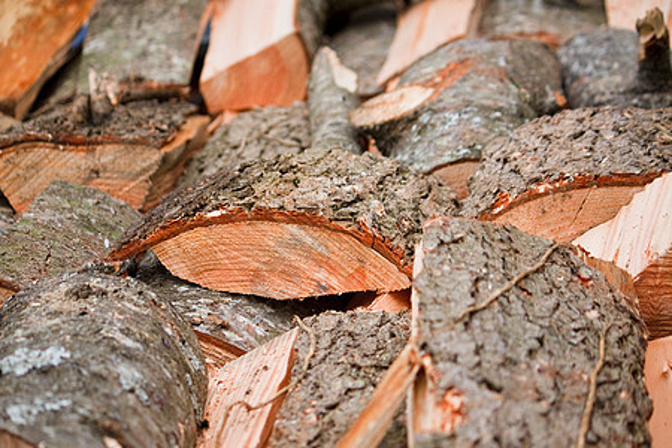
- What's the depth of the chopped firewood near (x=294, y=226) in this frame? A rough figure will do. Tell me briefly.
- About 65 cm.
